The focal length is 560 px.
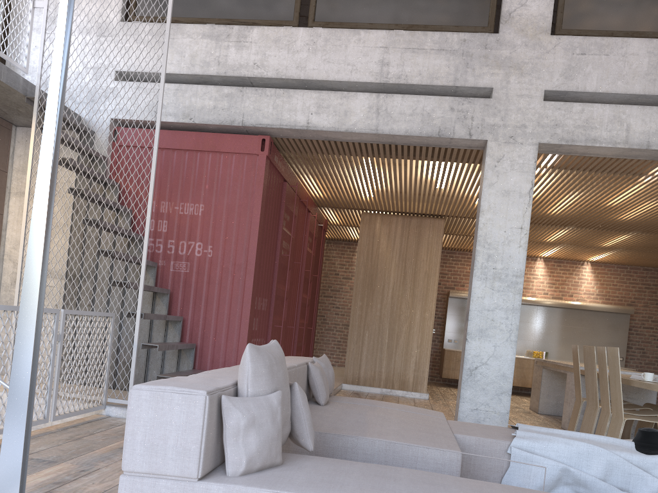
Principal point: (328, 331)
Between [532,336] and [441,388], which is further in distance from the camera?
[532,336]

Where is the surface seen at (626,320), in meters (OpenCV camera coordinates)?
(6.78, -0.24, 12.83)

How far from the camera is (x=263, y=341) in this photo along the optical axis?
23.9 ft

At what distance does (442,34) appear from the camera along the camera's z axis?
6078 millimetres

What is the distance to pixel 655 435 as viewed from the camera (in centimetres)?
389

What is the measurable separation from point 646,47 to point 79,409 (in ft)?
21.8

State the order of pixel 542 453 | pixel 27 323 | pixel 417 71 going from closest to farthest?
pixel 27 323 < pixel 542 453 < pixel 417 71

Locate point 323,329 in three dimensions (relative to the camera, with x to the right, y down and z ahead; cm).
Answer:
(-14, -4, 1420)

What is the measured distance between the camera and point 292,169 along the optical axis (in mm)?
8085

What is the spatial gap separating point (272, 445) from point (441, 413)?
2.78 metres

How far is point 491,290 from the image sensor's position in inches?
236

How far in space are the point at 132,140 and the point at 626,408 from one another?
6.40 meters

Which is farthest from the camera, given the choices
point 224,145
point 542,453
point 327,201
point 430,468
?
point 327,201

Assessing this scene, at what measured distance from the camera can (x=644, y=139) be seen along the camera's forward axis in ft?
19.0

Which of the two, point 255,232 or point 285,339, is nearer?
point 255,232

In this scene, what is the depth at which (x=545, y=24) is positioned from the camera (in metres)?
5.93

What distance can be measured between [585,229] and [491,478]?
24.2 feet

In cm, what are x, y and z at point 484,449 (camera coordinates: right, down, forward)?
(108, 82, 393)

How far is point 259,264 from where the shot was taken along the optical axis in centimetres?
672

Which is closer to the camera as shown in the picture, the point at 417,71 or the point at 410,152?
the point at 417,71

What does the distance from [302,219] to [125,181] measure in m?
3.05

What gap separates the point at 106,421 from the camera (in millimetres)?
5248

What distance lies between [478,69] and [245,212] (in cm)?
297
